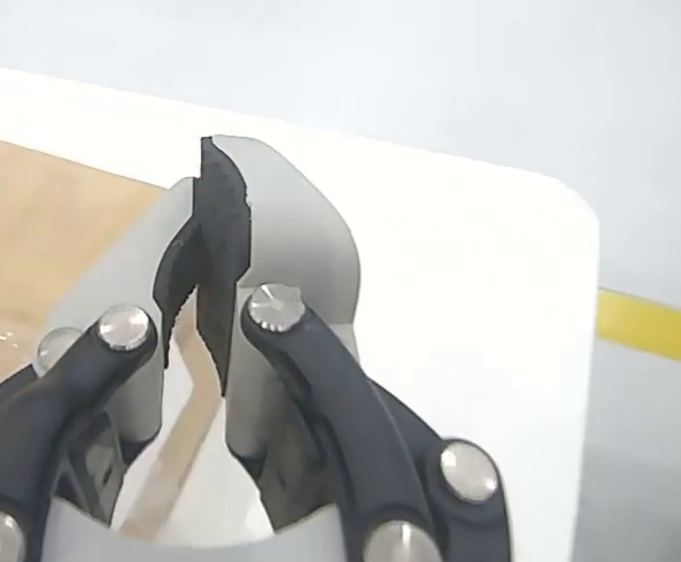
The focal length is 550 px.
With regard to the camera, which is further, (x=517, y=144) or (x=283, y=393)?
(x=517, y=144)

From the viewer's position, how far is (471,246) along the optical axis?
16.91 inches

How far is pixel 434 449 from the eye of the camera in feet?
0.275

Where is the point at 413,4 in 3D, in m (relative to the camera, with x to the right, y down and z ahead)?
(0.221, -0.799, 1.577)

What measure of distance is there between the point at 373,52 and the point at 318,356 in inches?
59.94

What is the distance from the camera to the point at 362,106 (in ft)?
4.496

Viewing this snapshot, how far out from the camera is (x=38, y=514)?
0.203ft

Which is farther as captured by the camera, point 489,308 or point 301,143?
point 301,143

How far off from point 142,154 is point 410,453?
455mm

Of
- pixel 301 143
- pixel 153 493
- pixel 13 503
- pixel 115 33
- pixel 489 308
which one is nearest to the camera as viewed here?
pixel 13 503

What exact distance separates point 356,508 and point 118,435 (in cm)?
3.9

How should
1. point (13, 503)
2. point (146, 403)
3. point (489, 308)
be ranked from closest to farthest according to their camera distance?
1. point (13, 503)
2. point (146, 403)
3. point (489, 308)

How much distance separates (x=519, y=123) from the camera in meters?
1.344

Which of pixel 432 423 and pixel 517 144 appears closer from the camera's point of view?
pixel 432 423

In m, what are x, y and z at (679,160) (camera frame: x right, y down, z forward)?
(0.716, -0.258, 1.294)

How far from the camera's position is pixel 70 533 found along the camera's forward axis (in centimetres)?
6.3

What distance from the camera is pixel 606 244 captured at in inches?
46.50

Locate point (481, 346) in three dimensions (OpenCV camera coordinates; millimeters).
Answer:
(87, 41, 392)

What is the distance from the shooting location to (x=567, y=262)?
42.4 cm

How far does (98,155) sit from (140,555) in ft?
1.580

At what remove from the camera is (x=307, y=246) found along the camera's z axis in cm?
10.1

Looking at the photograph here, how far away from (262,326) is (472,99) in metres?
1.407

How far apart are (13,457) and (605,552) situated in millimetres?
1016
